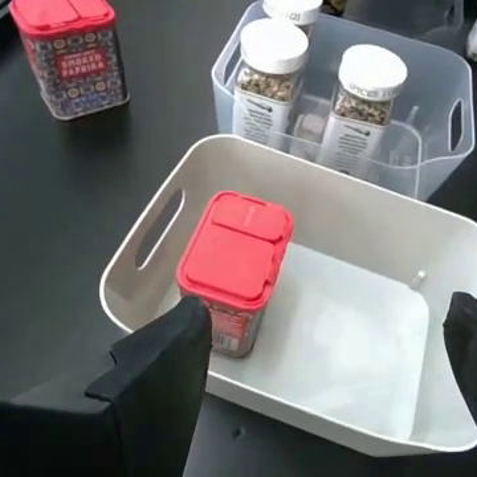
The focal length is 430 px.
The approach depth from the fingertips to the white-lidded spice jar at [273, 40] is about 21.7 centimeters.
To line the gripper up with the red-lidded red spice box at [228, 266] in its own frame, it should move 4.0 centimeters to the left and 2.9 centimeters down.
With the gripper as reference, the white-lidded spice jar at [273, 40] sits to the left.
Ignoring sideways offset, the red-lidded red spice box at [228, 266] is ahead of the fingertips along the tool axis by 9.9 centimeters.
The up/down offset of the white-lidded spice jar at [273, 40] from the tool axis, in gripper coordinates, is 8.5 centimeters up.
